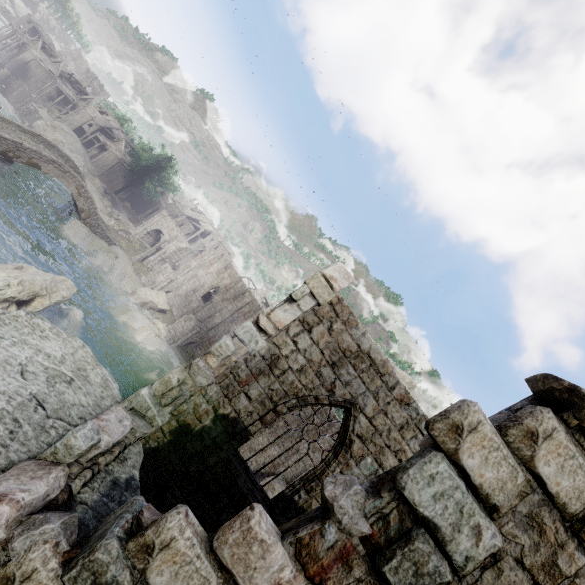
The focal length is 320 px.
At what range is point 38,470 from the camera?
249 centimetres

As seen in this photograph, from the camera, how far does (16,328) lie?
3510mm

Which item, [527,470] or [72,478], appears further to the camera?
[72,478]

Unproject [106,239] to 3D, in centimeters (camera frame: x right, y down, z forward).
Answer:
(-2302, -649, 3904)

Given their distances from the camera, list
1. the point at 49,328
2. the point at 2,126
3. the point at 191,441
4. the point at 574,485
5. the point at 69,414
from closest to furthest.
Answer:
the point at 574,485, the point at 69,414, the point at 49,328, the point at 191,441, the point at 2,126

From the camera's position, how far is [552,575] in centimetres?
220

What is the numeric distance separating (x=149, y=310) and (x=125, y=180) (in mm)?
41304

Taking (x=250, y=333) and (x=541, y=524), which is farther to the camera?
(x=250, y=333)

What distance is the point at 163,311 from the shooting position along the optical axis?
3872 cm

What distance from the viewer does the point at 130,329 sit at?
29.9 metres

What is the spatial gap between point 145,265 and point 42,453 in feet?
147

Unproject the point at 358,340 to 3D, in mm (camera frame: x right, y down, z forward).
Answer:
(1600, 1184, 7831)

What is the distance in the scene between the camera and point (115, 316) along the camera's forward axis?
30173 millimetres

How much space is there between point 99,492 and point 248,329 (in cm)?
321

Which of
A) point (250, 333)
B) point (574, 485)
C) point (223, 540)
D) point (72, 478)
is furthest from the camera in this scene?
point (250, 333)

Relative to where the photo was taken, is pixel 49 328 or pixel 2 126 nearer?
pixel 49 328

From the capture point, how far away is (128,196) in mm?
66708

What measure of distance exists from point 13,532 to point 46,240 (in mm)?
34625

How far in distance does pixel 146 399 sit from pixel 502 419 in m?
4.04

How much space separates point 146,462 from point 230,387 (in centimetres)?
259

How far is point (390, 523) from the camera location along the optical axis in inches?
85.1

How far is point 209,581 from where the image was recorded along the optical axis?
2017 millimetres

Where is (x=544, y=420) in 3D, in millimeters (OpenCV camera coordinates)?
(1718, 878, 2218)
